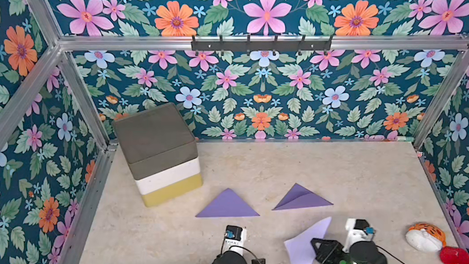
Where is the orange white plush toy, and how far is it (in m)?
(423, 236), 0.907 m
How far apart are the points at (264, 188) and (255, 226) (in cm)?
15.5
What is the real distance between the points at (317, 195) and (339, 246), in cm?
34.2
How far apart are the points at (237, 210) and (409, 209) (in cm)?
55.6
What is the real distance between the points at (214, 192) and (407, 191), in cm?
63.9
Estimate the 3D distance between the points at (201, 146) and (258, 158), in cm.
22.8
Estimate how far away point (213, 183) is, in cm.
111.2
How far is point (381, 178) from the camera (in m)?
1.126
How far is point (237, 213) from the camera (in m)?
1.032
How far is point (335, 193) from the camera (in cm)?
108.4
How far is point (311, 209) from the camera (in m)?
1.048
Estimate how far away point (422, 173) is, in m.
1.140
